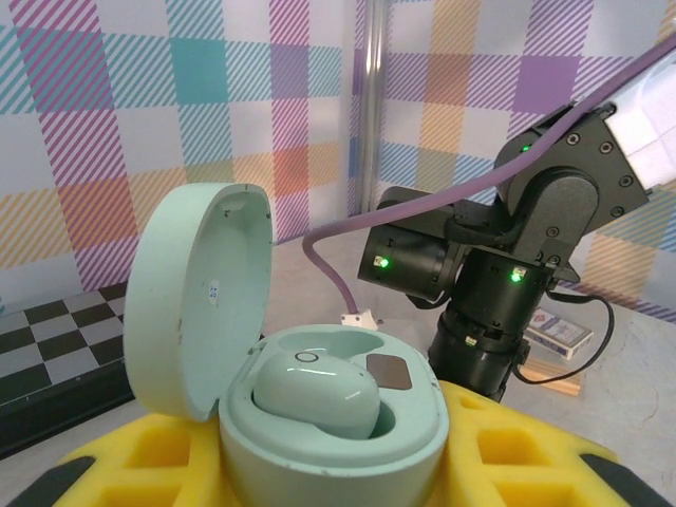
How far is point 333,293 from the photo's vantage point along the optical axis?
62.5 centimetres

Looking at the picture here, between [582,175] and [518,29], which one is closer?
[582,175]

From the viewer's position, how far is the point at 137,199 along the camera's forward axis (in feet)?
1.94

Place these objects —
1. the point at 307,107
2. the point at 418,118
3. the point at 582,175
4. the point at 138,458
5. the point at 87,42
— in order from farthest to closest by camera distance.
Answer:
the point at 418,118 > the point at 307,107 > the point at 87,42 > the point at 582,175 > the point at 138,458

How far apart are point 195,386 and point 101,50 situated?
1.904 ft

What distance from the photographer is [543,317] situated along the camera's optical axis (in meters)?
0.55

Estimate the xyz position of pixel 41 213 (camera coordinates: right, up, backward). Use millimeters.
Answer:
(-359, 51, -507)

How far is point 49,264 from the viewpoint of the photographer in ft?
1.74

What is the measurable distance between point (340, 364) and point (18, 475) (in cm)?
40.9

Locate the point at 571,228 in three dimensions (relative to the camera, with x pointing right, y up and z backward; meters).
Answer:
(0.132, 0.014, -0.227)

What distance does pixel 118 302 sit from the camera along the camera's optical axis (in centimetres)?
50.3

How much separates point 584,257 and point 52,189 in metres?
0.80

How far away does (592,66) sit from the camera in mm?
620

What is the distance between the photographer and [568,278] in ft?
0.89

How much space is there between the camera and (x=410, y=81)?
82.6 centimetres

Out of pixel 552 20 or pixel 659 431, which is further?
pixel 552 20

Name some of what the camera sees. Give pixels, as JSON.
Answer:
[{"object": "lid", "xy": [194, 296]}]

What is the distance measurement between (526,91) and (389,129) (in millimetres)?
286
